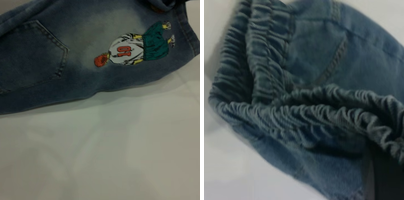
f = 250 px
**Give me the range from the camera to pixel column 372, row 159.
1) 4 in
2) 37 in
3) 9 in
4) 18 in**
1

**Pixel column 378, row 150 is how far from the camera?
1) 17 in
2) 7 in
3) 5 in
4) 11 in**
3

**Where along the depth axis is pixel column 371, row 155, counting from the camera?
1) 4 in
2) 2 in
3) 3 in
4) 7 in**
1

**In the actual world, pixel column 371, row 155 is how far from pixel column 394, row 192? Roughly is fine.**
1 in

**Using depth, how far is pixel column 378, row 150 from pixel column 393, row 176? Roughly is fine.**
1 in

**what is distance of pixel column 393, row 176 to the camera
1) 4 in
2) 2 in**
1

**For this image, determine the depth of pixel column 394, row 192.
1) 3 in
2) 7 in**
1

